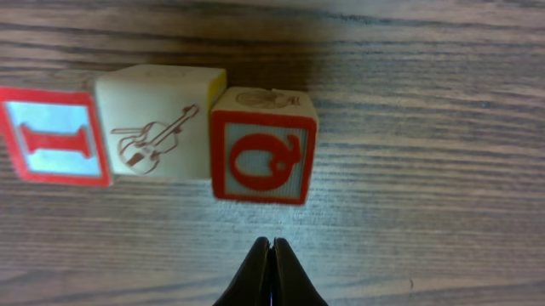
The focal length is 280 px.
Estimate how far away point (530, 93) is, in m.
0.099
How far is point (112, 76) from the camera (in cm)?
7.6
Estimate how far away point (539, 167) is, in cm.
11.1
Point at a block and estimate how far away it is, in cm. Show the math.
Location: (264, 119)
Endpoints: (211, 142), (314, 149)
Span in pixels = sqrt((314 - 211)^2 + (149 - 142)^2) = 103 px
Physical span ≈ 2.9 cm
Distance from the camera = focal length * physical span / span in pixels = 280 * 2.9 / 103 = 7.9 cm
